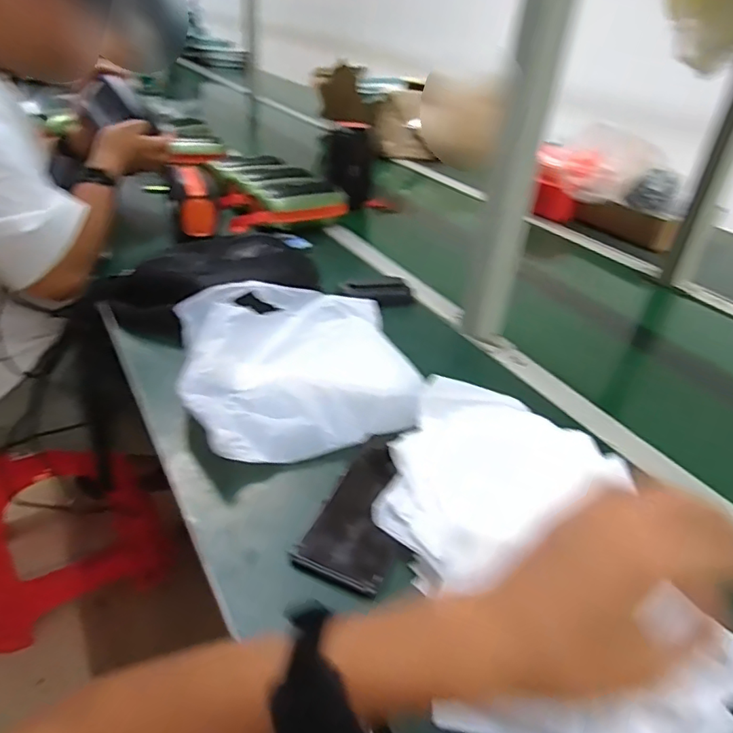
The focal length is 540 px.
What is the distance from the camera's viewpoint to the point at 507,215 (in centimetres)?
61.0

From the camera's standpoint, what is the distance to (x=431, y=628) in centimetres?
25.6

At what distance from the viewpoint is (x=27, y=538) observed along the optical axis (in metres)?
1.373

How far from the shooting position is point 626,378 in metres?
0.973

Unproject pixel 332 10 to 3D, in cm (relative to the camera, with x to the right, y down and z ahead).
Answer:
(-14.1, -151.4, 226.7)

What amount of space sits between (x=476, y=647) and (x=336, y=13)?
263.3 cm

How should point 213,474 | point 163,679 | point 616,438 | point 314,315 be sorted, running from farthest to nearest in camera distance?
1. point 314,315
2. point 616,438
3. point 213,474
4. point 163,679

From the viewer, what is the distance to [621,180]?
1.112 m

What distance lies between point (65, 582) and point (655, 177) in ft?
4.900

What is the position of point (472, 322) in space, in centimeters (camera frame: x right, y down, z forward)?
(13.7, -5.7, 68.5)

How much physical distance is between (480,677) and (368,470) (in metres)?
0.259

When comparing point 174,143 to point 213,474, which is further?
point 174,143

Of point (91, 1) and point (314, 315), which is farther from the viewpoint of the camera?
point (91, 1)

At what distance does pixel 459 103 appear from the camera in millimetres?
1351

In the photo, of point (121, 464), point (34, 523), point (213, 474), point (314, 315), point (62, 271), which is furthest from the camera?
point (34, 523)

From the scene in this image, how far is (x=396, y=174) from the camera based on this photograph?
167.6 centimetres

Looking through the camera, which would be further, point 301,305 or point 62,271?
point 62,271

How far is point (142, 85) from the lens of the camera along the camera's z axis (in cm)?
161.1

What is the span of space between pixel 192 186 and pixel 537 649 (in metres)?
0.818

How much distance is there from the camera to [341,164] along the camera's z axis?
3.527 ft

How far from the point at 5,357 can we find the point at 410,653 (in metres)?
0.823

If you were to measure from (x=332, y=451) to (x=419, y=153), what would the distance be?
1235 mm

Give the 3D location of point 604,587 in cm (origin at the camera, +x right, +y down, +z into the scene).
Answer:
(10.7, 9.9, 23.9)
